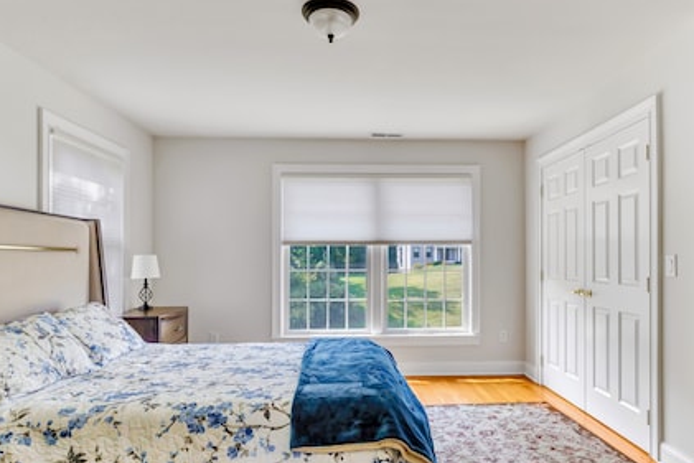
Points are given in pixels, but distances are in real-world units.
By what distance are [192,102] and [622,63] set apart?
10.2 feet

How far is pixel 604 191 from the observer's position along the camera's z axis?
356 cm

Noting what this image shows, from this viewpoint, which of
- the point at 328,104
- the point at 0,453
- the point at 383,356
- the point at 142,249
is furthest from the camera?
the point at 142,249

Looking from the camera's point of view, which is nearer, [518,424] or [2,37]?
[2,37]

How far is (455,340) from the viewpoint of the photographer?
17.0 ft

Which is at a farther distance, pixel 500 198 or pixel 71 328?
pixel 500 198

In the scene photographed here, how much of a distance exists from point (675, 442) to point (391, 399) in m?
1.81

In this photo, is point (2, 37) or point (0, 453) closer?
point (0, 453)

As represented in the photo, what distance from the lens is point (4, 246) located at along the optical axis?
2.94m

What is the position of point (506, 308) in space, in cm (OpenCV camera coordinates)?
(166, 81, 521)

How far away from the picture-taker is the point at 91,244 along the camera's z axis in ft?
12.7

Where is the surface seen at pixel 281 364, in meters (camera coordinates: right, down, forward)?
(-0.35, 0.72, 2.78)

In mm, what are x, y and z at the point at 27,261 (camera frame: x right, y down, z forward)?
(-1859, 179, 3139)

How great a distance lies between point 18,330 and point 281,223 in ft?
9.32

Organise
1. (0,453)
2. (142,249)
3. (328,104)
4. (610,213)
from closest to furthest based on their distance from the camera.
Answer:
(0,453)
(610,213)
(328,104)
(142,249)

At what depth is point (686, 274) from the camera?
266cm

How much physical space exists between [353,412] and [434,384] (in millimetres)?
2967

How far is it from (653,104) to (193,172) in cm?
405

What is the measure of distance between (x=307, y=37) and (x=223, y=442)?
2.10 meters

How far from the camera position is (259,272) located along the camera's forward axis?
521 centimetres

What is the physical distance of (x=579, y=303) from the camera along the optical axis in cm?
395

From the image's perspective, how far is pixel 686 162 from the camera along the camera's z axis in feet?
8.77

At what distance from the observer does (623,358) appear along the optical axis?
3272 mm
